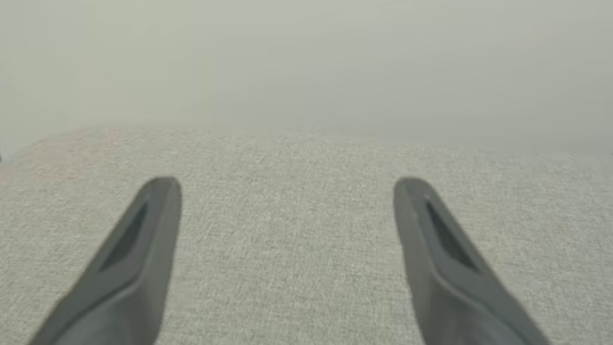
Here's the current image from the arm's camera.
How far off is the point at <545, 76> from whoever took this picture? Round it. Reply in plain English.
The range from the camera to the point at <545, 76> is 0.67 m.
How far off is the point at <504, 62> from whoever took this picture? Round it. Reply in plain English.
The range from the camera to the point at <504, 62> is 0.67 m.
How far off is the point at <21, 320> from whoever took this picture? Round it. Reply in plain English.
The range from the camera to the point at <21, 320> is 0.27 m.
